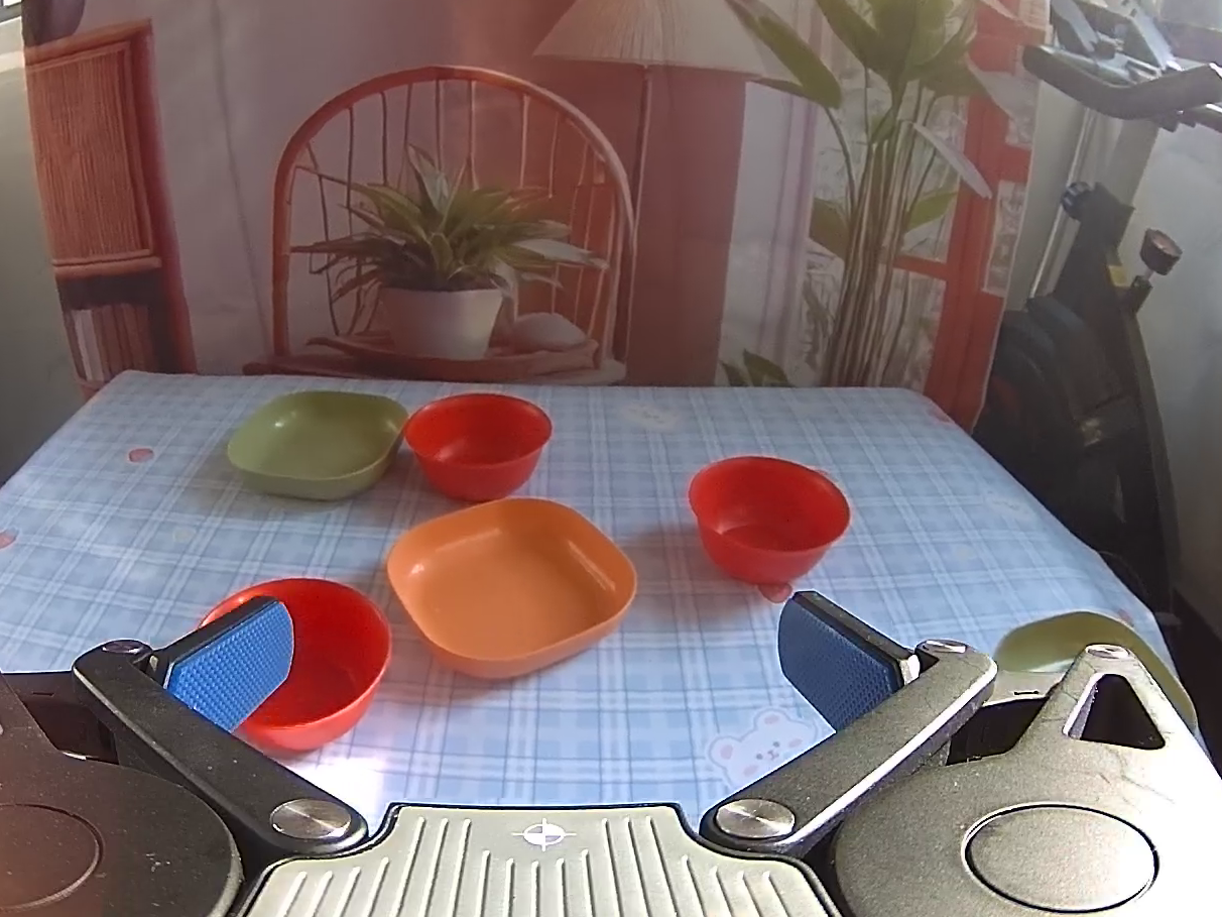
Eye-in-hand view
- Between the olive-green plate at (319, 444) and the worktop, which is at greater depth?
- The olive-green plate
- is the orange plate at (512, 585) thinner than 30 centimeters across
Write 1 for yes and 0 for no.
- 1
- From where the camera stands, is the exercise bike or the orange plate at (512, 585) closer?
- The orange plate
